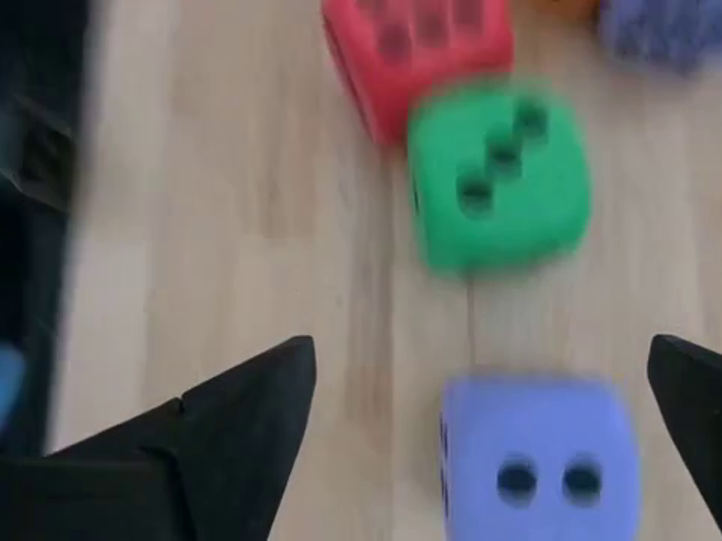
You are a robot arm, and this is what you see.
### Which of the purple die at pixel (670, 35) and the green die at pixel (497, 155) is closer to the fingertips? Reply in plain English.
Of the green die at pixel (497, 155) and the purple die at pixel (670, 35), the fingers are closer to the green die.

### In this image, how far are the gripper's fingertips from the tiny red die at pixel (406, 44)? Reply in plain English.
Right now, the tiny red die at pixel (406, 44) is 17.0cm from the gripper tips.

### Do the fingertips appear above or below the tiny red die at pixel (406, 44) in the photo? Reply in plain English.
The fingertips appear below the tiny red die at pixel (406, 44) in the photo.

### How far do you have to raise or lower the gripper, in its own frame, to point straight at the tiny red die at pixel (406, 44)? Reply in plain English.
In the tool frame, the vertical correction needed to align with the tiny red die at pixel (406, 44) is 7.6cm up.

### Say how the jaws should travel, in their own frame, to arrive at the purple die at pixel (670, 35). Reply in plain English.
In the end effector's own frame, reaching the purple die at pixel (670, 35) takes a move of 12.8cm right, 8.7cm up and 21.9cm forward.

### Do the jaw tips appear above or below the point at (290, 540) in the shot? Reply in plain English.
In the shot, the jaw tips are above the point at (290, 540).

